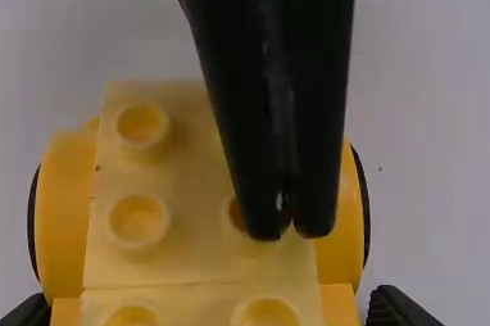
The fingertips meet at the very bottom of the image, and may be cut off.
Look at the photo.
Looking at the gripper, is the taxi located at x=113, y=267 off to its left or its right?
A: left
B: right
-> A
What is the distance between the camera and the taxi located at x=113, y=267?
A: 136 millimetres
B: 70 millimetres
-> B
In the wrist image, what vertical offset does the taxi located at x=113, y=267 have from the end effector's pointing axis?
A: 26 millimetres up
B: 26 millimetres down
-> A
